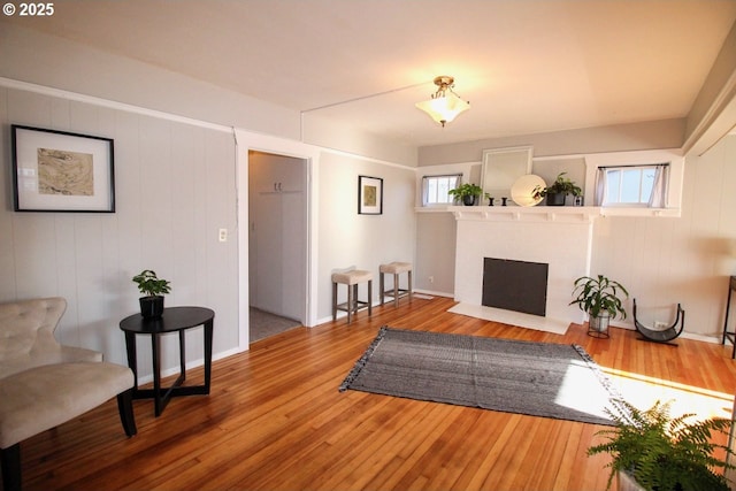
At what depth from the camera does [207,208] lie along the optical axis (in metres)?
3.26

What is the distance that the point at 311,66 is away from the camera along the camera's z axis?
2805mm

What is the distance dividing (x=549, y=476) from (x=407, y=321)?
2.78m

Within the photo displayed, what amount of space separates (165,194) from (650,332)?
520cm

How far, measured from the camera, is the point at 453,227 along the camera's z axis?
5.89 meters

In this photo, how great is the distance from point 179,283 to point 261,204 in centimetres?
206

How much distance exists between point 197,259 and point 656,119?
5.16m

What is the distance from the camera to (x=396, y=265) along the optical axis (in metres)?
5.42

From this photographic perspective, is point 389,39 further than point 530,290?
No

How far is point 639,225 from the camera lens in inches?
173

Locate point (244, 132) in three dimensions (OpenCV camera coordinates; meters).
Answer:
(-1.18, -1.07, 3.47)

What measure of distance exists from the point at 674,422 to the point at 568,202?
3873 mm

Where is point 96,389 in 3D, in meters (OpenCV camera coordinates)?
(-1.44, 0.76, 1.93)

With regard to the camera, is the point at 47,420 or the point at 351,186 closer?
the point at 47,420

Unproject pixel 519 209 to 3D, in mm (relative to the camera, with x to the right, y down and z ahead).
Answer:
(2065, -487, 4988)

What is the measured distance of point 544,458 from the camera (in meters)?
2.11

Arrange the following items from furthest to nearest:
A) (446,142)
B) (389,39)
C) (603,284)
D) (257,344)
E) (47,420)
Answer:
(446,142) > (603,284) > (257,344) > (389,39) > (47,420)

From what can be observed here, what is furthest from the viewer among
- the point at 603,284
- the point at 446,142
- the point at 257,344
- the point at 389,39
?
the point at 446,142

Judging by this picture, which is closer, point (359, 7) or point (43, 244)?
point (359, 7)

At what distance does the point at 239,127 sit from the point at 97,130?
1163 millimetres

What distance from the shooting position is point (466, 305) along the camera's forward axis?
547 cm

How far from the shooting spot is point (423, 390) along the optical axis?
114 inches

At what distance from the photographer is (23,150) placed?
2.25m
